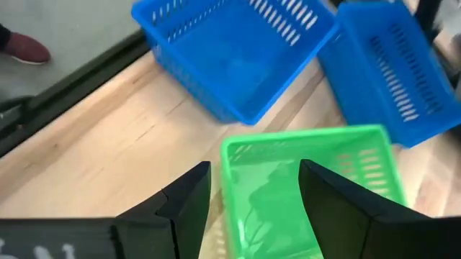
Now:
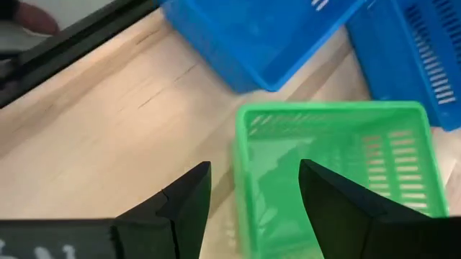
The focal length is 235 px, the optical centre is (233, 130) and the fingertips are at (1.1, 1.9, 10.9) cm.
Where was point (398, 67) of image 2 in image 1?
[365, 91]
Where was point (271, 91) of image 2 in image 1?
[251, 124]
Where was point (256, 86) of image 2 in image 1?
[237, 119]
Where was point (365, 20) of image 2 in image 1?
[334, 52]
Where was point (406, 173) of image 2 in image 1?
[376, 187]
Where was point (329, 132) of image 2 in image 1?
[305, 154]
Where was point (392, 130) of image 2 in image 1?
[360, 150]
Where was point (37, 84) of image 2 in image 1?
[45, 124]
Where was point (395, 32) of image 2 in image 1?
[359, 61]
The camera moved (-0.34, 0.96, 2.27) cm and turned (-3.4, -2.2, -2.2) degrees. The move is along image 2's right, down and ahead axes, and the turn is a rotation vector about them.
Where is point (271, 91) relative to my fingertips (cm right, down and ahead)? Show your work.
Same point in image 1: (251, 124)
Lens distortion: small
With the camera's turn undone = (251, 124) rotated by (3.4, 2.2, 2.2) degrees = (261, 111)
Parallax in y = 111 − 91 = 20 px
Pixels from centre = 111 − 130 = -19 px
Depth = (focal length × move down − pixels from centre × move ahead) ÷ parallax = (235 × 0.96 − (-19) × 2.27) ÷ 20 = (225.6 − (-43.13)) ÷ 20 = 268.73 ÷ 20 = 13.4 cm
Right of the camera = (x − centre x) × depth ÷ focal length = (271 − 233) × 13.4 ÷ 235 = 2.2 cm
Down from the camera = (y − centre y) × depth ÷ focal length = (91 − 130) × 13.4 ÷ 235 = -2.2 cm
Offset = (right, down, depth) − fingertips = (2.2, -2.2, 13.4) − (1.1, 1.9, 10.9) = (1.1, -4.1, 2.5) cm
Would the fingertips close on that exact spot? no
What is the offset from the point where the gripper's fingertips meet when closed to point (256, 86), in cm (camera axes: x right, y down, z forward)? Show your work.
Same point in image 1: (237, 119)
Lens distortion: small
With the camera's turn undone = (237, 119) rotated by (3.4, 2.2, 2.2) degrees = (247, 105)
Parallax in y = 105 − 86 = 19 px
Pixels from centre = 105 − 130 = -25 px
Depth = (focal length × move down − pixels from centre × move ahead) ÷ parallax = (235 × 0.96 − (-25) × 2.27) ÷ 19 = (225.6 − (-56.75)) ÷ 19 = 282.35 ÷ 19 = 14.9 cm
Right of the camera = (x − centre x) × depth ÷ focal length = (256 − 233) × 14.9 ÷ 235 = 1.5 cm
Down from the camera = (y − centre y) × depth ÷ focal length = (86 − 130) × 14.9 ÷ 235 = -2.8 cm
Offset = (right, down, depth) − fingertips = (1.5, -2.8, 14.9) − (1.1, 1.9, 10.9) = (0.4, -4.7, 4.0) cm
Would the fingertips close on that exact spot? no
